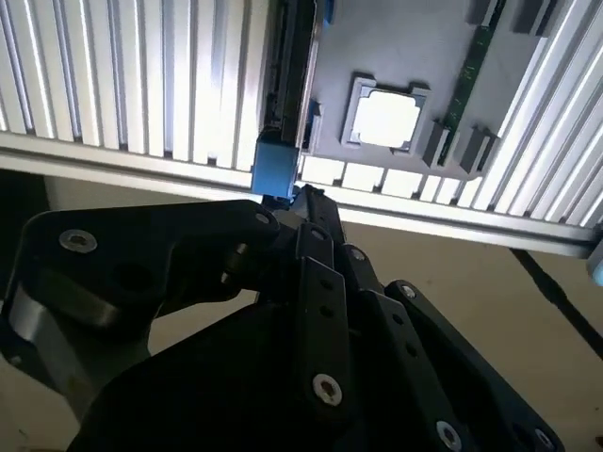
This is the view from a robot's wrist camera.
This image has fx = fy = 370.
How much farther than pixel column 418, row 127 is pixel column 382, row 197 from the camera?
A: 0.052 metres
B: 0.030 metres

A

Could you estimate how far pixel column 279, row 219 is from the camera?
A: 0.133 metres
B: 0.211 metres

A

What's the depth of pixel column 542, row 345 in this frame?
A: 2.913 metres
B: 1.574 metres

B

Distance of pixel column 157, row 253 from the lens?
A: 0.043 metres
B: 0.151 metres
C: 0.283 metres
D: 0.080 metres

D

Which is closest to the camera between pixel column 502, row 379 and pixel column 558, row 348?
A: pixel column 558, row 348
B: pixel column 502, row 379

B

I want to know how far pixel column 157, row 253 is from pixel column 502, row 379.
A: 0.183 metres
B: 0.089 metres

B

